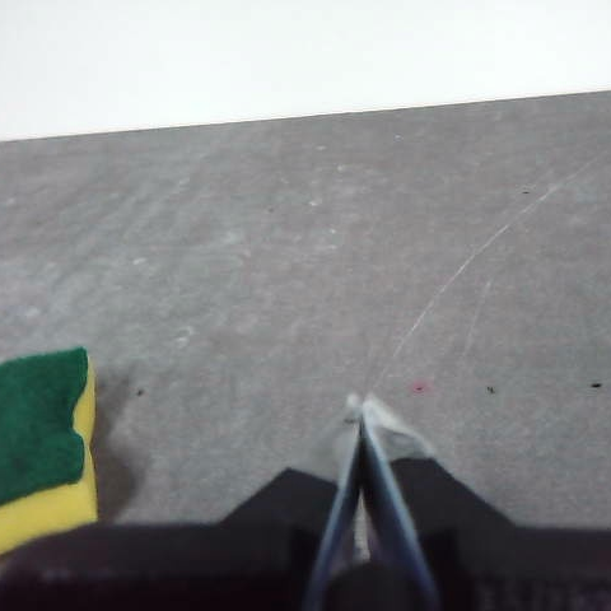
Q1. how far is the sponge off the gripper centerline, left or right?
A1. 0.161 m to the left

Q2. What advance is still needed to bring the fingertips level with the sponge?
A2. Approx. 0.119 m

